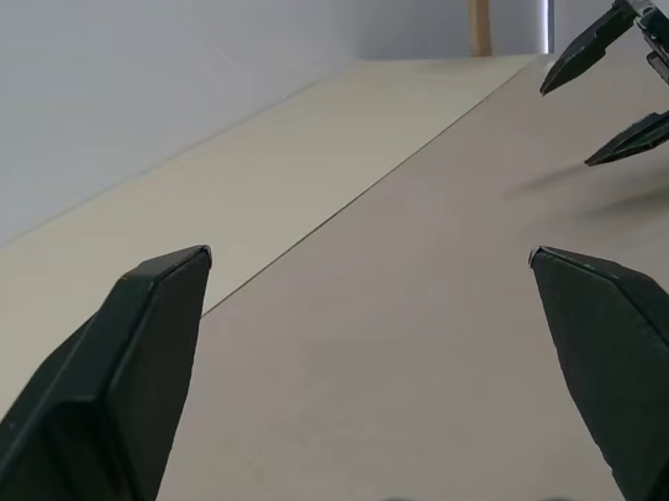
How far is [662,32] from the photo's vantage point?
0.277m

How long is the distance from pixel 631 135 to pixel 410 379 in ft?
0.749

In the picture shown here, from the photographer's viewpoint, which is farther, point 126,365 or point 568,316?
point 568,316

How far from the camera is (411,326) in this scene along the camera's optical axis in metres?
0.306

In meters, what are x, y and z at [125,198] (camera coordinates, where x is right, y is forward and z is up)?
(-0.273, 0.629, 0.069)

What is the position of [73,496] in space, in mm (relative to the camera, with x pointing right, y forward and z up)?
(-33, 62, -31)

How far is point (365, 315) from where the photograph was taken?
32.5 centimetres

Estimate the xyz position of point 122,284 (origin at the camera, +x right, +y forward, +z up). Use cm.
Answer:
(-3.3, 7.6, -0.5)

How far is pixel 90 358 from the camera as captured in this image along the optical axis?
0.205 ft

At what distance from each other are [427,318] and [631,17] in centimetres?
22.4

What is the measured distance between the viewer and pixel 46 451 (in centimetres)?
5.8

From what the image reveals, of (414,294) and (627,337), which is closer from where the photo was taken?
(627,337)

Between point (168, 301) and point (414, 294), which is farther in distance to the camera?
point (414, 294)

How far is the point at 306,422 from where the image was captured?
0.260m

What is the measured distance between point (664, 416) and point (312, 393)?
0.226m

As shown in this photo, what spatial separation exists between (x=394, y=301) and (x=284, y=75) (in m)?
0.616

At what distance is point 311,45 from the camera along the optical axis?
857 millimetres

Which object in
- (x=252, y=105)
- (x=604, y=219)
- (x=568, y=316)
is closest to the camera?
(x=568, y=316)

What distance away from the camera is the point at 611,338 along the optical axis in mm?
78

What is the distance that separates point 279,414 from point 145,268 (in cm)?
20.5

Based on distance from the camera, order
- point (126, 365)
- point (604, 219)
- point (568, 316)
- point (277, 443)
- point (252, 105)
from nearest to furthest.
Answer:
point (126, 365)
point (568, 316)
point (277, 443)
point (604, 219)
point (252, 105)

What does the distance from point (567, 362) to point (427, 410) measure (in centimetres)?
16.7

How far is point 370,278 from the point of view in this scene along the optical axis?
35.8 centimetres
